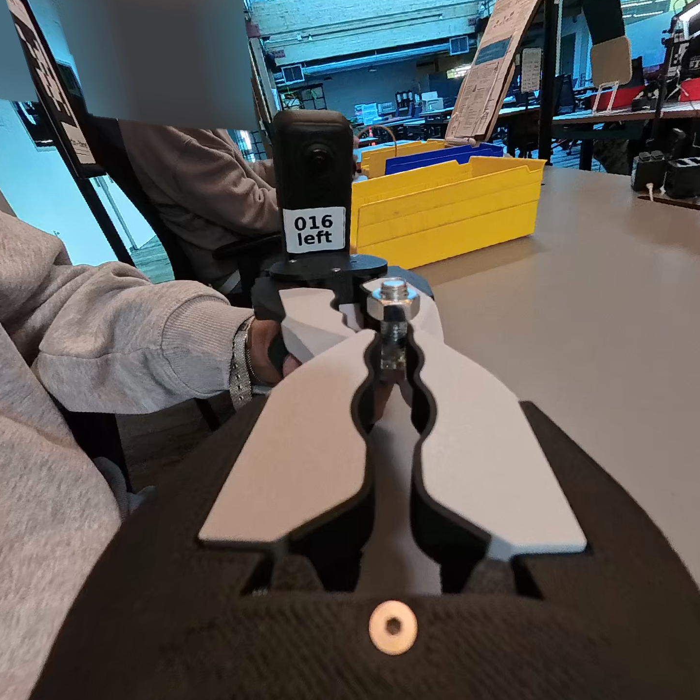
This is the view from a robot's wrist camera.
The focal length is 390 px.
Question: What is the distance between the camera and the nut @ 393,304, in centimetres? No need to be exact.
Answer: 13

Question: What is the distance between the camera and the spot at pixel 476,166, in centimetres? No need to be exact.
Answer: 70

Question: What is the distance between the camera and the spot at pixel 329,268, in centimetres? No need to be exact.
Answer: 23

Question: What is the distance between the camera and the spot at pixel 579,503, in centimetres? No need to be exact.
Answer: 7

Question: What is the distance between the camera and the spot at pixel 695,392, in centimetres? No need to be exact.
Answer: 24

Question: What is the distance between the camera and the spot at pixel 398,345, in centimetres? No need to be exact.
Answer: 14

